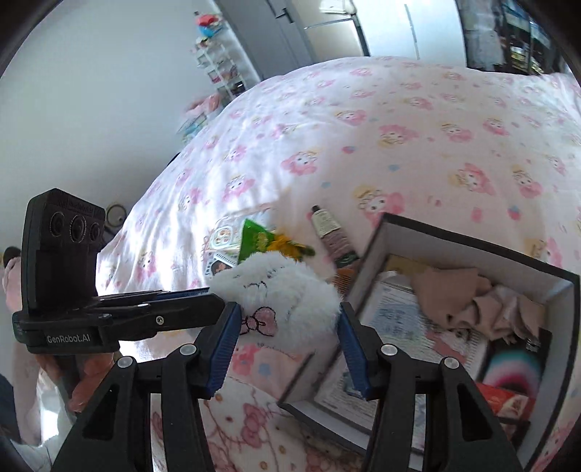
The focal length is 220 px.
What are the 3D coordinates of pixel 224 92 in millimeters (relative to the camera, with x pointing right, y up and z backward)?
(-670, 1672, -1901)

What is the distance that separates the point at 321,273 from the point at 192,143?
84.8 cm

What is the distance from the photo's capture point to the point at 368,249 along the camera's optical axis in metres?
0.23

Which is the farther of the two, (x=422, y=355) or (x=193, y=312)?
(x=422, y=355)

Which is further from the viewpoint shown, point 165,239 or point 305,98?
point 305,98

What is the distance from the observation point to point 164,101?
5.058 feet

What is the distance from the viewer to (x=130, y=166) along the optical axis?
4.994ft

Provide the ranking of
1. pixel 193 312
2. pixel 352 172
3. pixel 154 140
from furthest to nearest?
pixel 154 140 > pixel 352 172 > pixel 193 312

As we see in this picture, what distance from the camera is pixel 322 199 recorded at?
1.333 ft

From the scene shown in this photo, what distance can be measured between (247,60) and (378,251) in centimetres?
291.7

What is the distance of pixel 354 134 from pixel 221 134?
52.7cm

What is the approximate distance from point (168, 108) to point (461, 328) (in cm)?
242.3

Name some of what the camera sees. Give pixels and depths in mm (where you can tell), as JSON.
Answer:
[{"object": "red packet", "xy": [508, 399]}, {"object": "box", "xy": [466, 249], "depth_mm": 197}, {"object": "beige cloth", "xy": [461, 290], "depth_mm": 203}, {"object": "pink bow", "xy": [260, 321]}]

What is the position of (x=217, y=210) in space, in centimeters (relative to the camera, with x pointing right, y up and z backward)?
(-16.3, 9.0, -49.9)

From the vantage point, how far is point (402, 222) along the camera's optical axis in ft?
0.78

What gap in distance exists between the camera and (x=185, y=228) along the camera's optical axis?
50.8 cm

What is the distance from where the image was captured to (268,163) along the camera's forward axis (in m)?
0.52

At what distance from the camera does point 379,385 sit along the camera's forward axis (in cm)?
6.0
